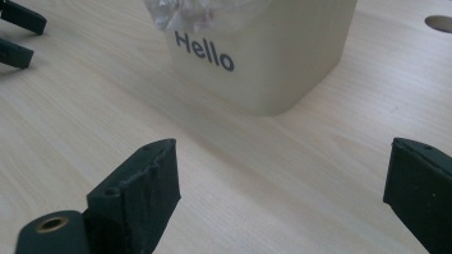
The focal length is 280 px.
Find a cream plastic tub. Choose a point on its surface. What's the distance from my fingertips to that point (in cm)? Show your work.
Where the fingertips would meet: pixel (278, 149), depth ≈ 11.2 cm
Cream plastic tub: pixel (259, 61), depth ≈ 20.1 cm
Ahead = object depth − fingertip depth = 20.1 − 11.2 = 8.9 cm
Right of the fingertips ≈ -0.6 cm
Down from the fingertips ≈ -5.8 cm
Straight-line distance = √(ahead² + right² + down²) = √(8.9² + (-0.6)² + (-5.8)²) = 10.6 cm
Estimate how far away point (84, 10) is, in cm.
38.9
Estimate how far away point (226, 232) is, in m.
0.175
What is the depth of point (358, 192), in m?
0.193
